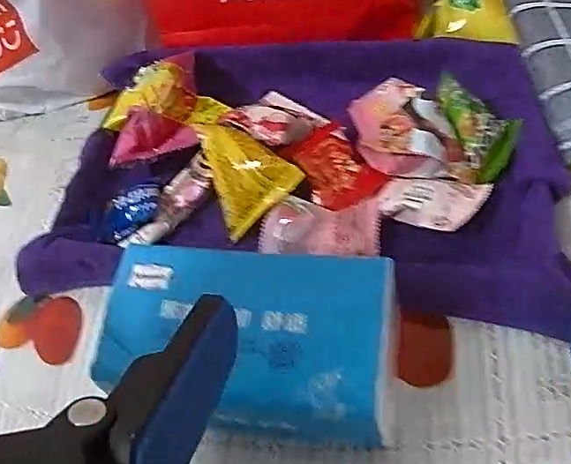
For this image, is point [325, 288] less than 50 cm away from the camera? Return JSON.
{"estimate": true}

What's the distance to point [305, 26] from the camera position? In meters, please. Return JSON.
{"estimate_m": 0.425}

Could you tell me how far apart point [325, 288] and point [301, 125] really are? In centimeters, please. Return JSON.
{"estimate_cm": 15.8}

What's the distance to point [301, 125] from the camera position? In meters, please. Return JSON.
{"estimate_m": 0.390}

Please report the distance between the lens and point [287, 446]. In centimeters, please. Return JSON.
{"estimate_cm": 28.8}

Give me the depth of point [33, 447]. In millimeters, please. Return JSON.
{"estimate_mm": 78}

